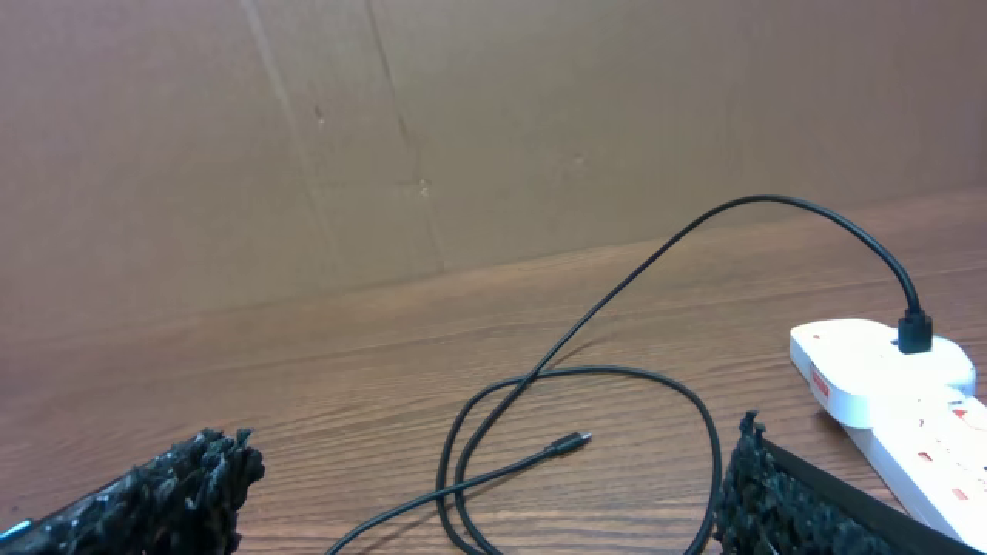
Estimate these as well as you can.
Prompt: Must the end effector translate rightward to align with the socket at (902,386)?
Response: yes

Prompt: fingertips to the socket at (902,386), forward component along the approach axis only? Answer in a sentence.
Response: It's 14.2 centimeters.

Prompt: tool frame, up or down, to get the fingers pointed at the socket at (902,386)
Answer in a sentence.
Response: Move down.

